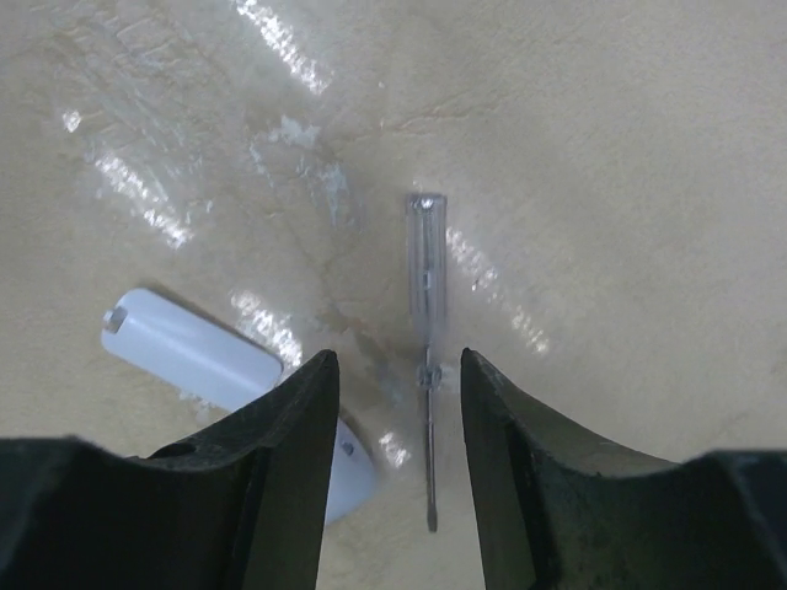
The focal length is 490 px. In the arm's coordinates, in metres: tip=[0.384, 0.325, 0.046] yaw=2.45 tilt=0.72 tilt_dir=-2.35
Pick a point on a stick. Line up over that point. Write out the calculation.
Stick: pixel (426, 283)
Where the gripper would land: (393, 337)
Error right in the picture ≈ 0.012 m
Error up in the picture ≈ 0.020 m
Picture right, in the arm's axes = (cos(yaw), sin(yaw)) = (cos(2.45), sin(2.45)) = (-0.770, 0.638)
Picture up, in the arm's axes = (-sin(yaw), cos(yaw)) = (-0.638, -0.770)
Move = error right * picture right + error up * picture up = 0.012 * (-0.770, 0.638) + 0.020 * (-0.638, -0.770) = (-0.022, -0.008) m
Target = tip + move = (0.384, 0.325) + (-0.022, -0.008) = (0.362, 0.317) m
Distance to move = sqrt((-0.022)^2 + (-0.008)^2) = 0.023 m
Lined up to begin with (within 0.02 m)? 0.023 >= 0.02, so no
